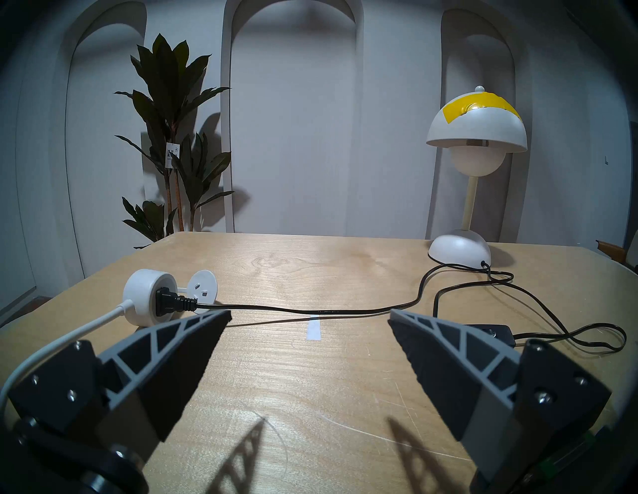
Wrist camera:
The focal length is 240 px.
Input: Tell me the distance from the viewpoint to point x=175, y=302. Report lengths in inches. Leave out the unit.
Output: 8.6
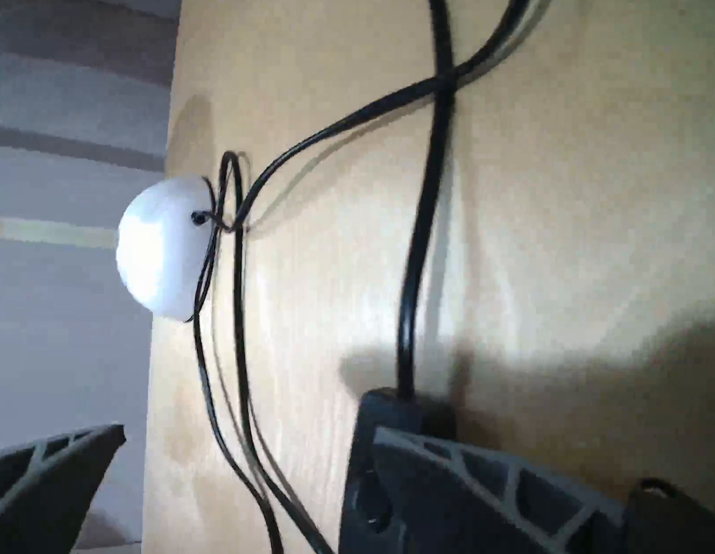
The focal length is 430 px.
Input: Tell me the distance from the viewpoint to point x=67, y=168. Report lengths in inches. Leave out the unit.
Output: 47.6
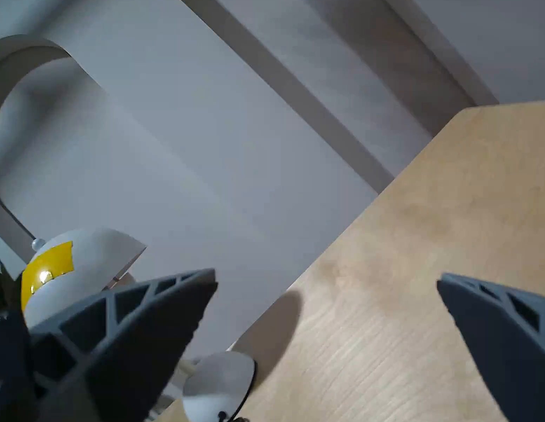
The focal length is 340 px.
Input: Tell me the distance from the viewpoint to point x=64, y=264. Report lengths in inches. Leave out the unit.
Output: 15.1
